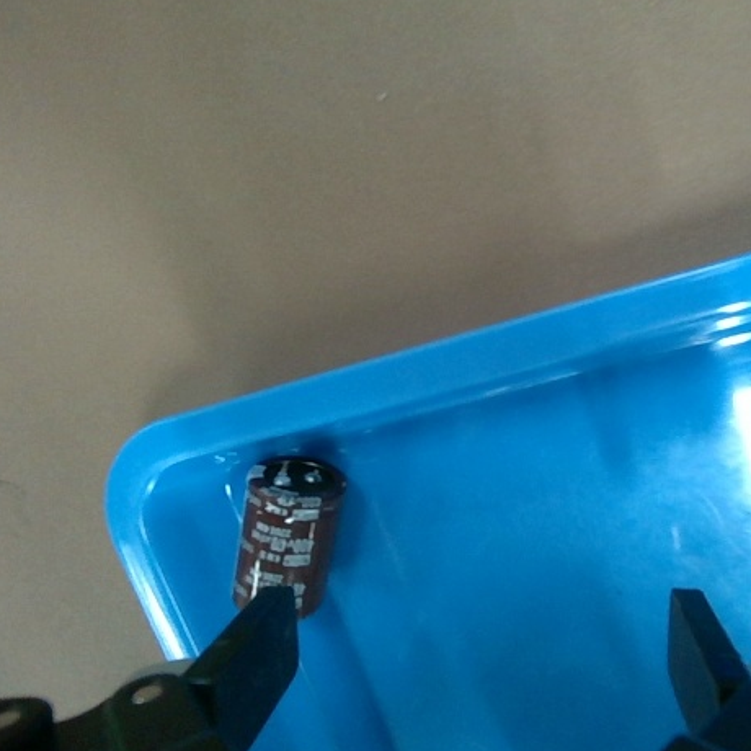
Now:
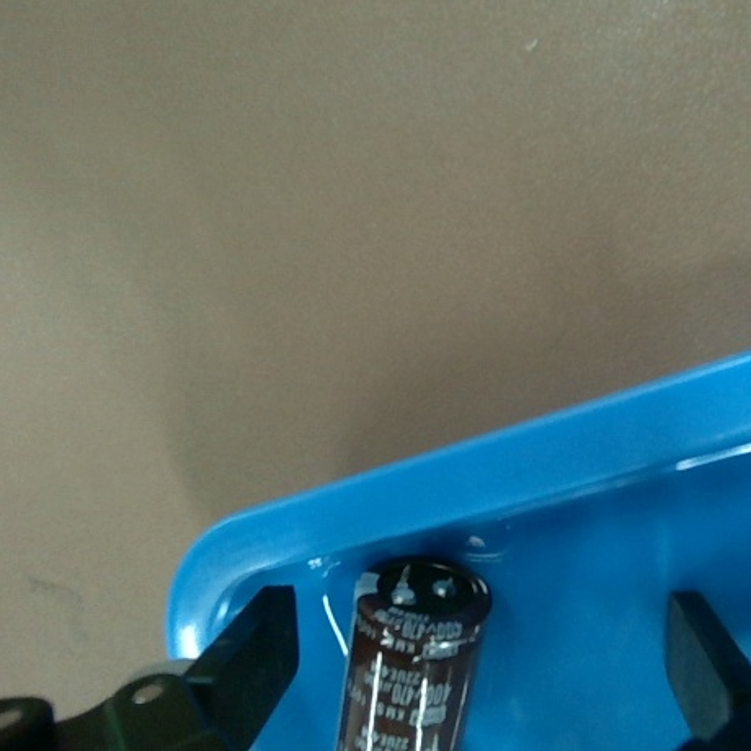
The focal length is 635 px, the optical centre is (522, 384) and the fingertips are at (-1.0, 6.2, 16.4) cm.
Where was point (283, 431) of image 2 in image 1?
[197, 363]
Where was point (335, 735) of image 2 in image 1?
[232, 577]
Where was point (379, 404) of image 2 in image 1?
[271, 345]
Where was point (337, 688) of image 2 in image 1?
[234, 544]
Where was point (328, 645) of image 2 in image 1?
[229, 517]
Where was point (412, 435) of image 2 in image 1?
[295, 369]
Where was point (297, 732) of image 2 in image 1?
[204, 575]
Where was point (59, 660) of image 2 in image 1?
[5, 541]
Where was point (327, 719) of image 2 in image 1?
[226, 566]
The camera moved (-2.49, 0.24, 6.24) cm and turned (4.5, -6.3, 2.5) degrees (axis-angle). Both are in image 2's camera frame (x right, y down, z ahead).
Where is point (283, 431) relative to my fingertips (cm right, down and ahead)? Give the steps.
Same point in image 1: (197, 363)
Lens distortion: small
Without the rotation = (197, 363) rotated by (-4.5, 6.3, -2.5) degrees = (281, 425)
Parallax in y = 425 - 431 = -6 px, too small to triangulate
Depth ≈ 16.2 cm
Right of the camera = (x - centre x) · depth / focal length = (283 - 522) · 16.2 / 635 = -6.1 cm
Down from the camera = (y - centre y) · depth / focal length = (431 - 384) · 16.2 / 635 = 1.2 cm
Offset = (right, down, depth) - fingertips = (-6.1, 1.2, 16.2) - (-1.0, 6.2, 16.4) = (-5.1, -5.0, -0.2) cm
Between the fingers? no
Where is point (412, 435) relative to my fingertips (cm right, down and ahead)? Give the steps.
Same point in image 1: (295, 369)
Lens distortion: small
Without the rotation = (295, 369) rotated by (-4.5, 6.3, -2.5) degrees = (371, 427)
Parallax in x = 371 - 412 = -41 px
Pixels from centre = 371 - 522 = -151 px
Depth = (focal length · move right - pixels from centre · move ahead) / parallax = (635 · (-2.49) - (-151) · 6.24) / (-41) = (-1581.15 - (-942.24)) / (-41) = -638.91 / (-41) = 15.6 cm
Right of the camera = (x - centre x) · depth / focal length = (412 - 522) · 15.6 / 635 = -2.7 cm
Down from the camera = (y - centre y) · depth / focal length = (435 - 384) · 15.6 / 635 = 1.3 cm
Offset = (right, down, depth) - fingertips = (-2.7, 1.3, 15.6) - (-1.0, 6.2, 16.4) = (-1.7, -4.9, -0.8) cm
Between the fingers? no
